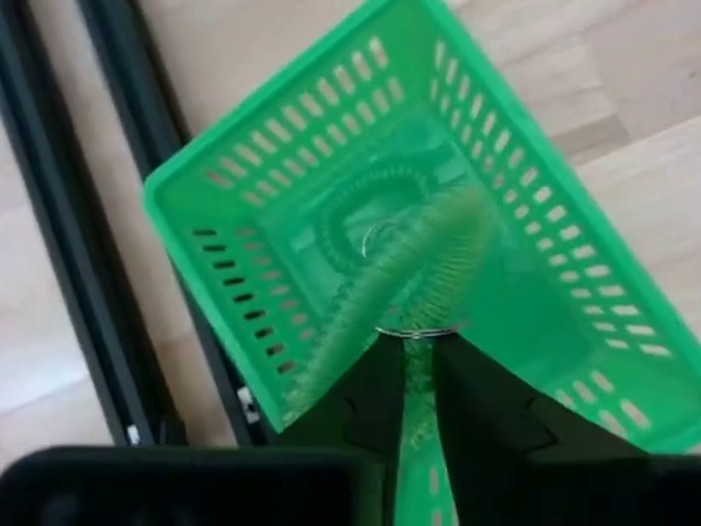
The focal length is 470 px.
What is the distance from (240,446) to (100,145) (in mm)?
153

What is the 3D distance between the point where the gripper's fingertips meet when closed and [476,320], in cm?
8.5

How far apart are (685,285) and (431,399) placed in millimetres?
137

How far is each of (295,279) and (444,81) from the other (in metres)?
0.10

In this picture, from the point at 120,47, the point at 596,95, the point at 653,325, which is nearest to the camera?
the point at 653,325

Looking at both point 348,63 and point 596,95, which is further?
point 596,95

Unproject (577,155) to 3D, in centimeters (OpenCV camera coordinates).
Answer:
(8.8, -4.1, 18.1)

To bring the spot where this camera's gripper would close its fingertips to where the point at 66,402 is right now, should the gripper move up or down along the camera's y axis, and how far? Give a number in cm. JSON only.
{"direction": "down", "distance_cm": 4.6}

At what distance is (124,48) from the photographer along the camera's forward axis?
20.6cm

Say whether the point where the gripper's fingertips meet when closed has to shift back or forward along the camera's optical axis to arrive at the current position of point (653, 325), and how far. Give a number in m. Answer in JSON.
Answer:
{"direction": "forward", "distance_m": 0.018}

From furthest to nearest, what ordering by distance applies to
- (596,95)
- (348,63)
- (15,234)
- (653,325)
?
(15,234), (596,95), (348,63), (653,325)

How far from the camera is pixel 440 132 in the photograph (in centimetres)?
18.9

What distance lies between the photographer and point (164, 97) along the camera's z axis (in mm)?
208

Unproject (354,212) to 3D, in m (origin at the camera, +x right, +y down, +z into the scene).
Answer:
(0.002, -0.021, 0.197)

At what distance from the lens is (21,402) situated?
0.761 feet

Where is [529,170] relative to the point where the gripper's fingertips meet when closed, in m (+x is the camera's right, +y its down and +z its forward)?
(0.042, -0.048, 0.032)

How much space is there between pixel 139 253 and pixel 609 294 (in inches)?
7.62

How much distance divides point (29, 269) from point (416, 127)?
197 mm

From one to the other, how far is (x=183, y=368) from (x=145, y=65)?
0.13 metres

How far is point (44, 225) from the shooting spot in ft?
0.69

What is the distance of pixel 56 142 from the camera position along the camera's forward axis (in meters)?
0.22

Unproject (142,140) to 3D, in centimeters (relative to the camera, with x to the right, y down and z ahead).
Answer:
(-8.9, -5.2, 20.4)

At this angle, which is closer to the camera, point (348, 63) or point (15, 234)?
point (348, 63)

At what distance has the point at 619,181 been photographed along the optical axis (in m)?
0.18

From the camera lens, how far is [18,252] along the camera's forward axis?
234 mm

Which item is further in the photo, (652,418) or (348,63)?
(348,63)

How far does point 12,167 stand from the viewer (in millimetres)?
234
